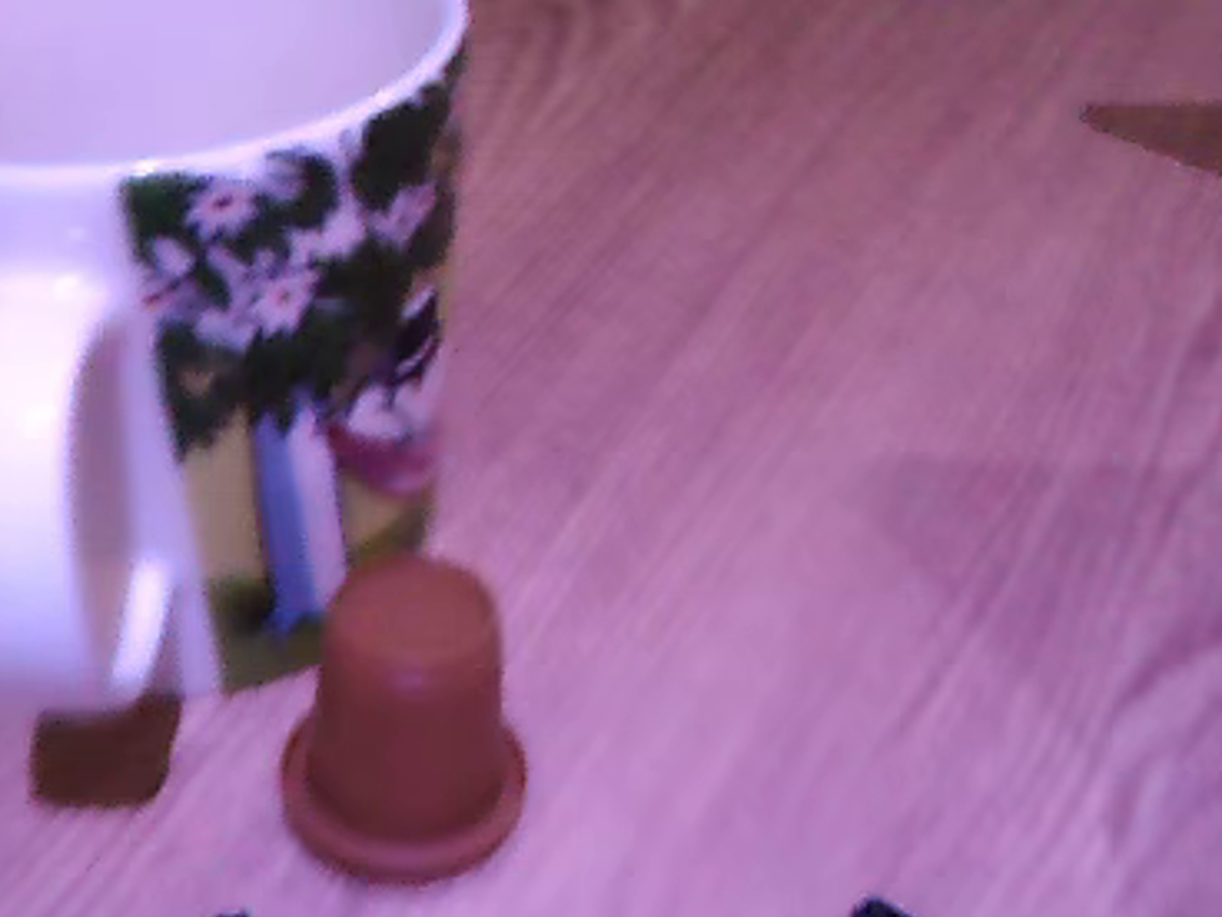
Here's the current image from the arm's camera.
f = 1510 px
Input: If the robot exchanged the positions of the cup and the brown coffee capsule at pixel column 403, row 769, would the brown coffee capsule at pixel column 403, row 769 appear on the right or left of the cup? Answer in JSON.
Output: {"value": "left"}
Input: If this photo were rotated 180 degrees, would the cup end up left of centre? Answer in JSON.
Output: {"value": "no"}
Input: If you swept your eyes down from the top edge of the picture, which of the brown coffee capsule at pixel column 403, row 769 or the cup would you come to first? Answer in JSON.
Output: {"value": "the cup"}
